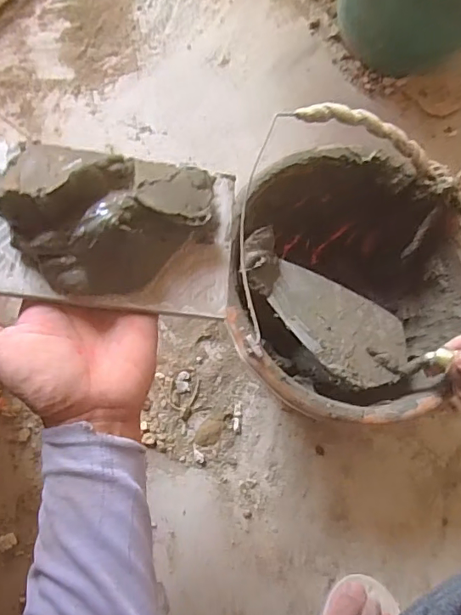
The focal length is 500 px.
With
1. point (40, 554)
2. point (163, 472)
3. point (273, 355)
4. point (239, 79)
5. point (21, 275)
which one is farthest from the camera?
point (239, 79)

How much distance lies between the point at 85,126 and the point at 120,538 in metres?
0.567

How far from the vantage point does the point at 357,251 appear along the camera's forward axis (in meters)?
0.600

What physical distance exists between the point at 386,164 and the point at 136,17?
448 millimetres

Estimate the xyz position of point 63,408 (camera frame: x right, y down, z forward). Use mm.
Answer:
(-95, 57, 269)

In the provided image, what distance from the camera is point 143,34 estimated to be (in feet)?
2.392

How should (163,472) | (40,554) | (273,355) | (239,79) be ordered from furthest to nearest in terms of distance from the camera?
1. (239,79)
2. (163,472)
3. (273,355)
4. (40,554)

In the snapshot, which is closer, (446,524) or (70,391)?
(70,391)

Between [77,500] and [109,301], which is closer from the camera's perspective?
[77,500]

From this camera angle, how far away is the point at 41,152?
0.294 m

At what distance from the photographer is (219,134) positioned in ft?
2.281

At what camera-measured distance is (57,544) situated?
256 mm

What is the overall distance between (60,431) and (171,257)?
0.125 m

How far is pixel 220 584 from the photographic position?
0.511m

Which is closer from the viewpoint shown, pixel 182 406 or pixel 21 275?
pixel 21 275

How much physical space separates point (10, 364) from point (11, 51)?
59.1cm

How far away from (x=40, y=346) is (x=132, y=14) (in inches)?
24.44

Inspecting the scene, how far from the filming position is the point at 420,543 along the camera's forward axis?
1.825ft

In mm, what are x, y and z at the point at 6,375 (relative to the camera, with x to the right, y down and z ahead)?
(-125, 38, 265)

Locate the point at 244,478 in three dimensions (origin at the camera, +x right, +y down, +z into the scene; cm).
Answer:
(1.6, 20.0, 55.4)

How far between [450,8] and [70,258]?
0.530m

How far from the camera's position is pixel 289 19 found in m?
0.757

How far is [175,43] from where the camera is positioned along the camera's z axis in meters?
0.730
